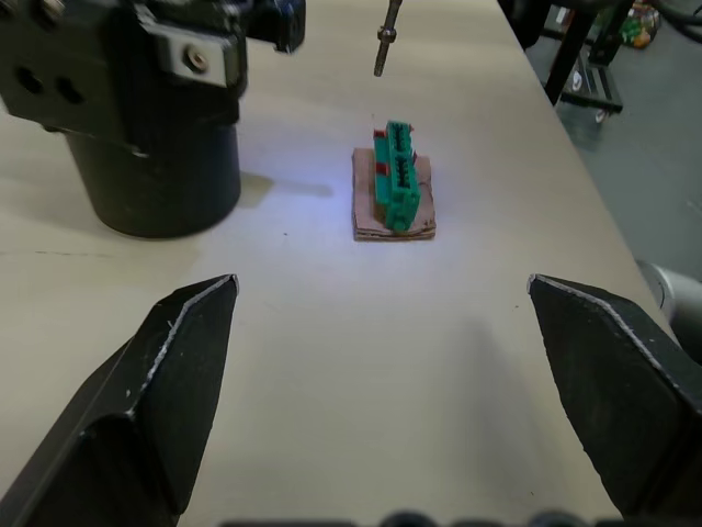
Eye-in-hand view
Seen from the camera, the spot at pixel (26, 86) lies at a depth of 9.2 cm.
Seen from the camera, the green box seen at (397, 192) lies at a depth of 13.1 cm.
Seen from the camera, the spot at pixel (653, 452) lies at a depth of 6.2 cm.
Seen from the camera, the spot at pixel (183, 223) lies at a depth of 13.0 cm.
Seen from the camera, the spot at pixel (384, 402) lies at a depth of 10.2 cm.
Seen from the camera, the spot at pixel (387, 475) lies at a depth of 9.0 cm.
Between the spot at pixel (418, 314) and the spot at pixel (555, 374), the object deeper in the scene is the spot at pixel (418, 314).
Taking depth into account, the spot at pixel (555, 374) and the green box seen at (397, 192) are 6.8 cm apart.
